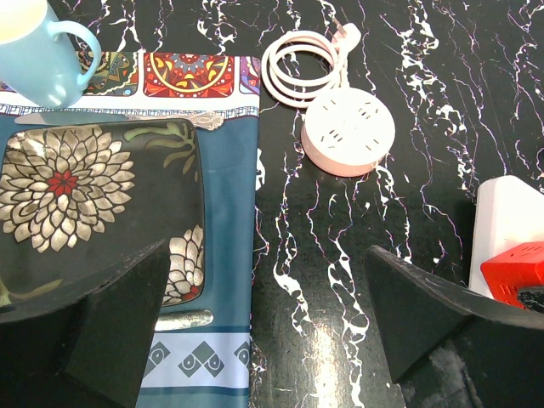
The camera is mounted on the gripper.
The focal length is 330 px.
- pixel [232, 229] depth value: 13.1in
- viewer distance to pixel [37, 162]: 13.2in
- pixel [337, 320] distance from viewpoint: 12.5in
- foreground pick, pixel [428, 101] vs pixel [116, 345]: Pixel [116, 345]
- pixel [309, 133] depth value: 13.9in
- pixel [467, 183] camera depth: 14.9in
